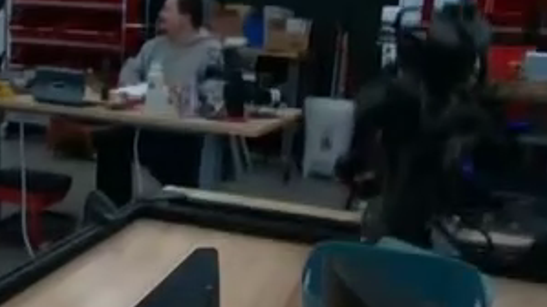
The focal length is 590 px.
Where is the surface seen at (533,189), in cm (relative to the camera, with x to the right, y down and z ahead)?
(115.5, 16.3, 276.1)

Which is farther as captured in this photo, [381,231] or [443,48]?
[381,231]

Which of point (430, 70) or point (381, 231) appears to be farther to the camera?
point (381, 231)

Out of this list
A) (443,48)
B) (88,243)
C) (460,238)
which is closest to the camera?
(443,48)

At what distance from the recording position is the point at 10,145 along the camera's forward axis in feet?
10.226

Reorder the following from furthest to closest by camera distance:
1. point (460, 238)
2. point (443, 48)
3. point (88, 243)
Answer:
point (460, 238) → point (88, 243) → point (443, 48)

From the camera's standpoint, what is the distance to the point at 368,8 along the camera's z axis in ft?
14.544

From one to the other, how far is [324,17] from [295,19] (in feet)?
0.942

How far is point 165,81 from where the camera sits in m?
2.492

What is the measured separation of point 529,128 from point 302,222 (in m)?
2.099

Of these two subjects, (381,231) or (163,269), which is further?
(381,231)

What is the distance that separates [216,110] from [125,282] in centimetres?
172.7

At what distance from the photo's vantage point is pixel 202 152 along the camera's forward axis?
2.341 metres

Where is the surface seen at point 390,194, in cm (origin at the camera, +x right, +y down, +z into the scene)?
(13.0, 4.7, 68.4)

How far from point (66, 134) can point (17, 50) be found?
1506 millimetres

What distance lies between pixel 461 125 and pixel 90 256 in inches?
16.90

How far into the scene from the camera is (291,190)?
3.714 metres

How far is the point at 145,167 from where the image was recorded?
235.9 centimetres

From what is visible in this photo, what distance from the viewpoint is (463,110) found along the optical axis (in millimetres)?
596

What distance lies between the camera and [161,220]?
2.715 feet

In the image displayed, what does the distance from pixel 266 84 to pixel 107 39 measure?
2646mm

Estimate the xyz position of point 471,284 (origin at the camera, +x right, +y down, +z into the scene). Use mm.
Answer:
(161, 108, 499)

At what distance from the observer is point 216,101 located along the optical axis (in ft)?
7.695
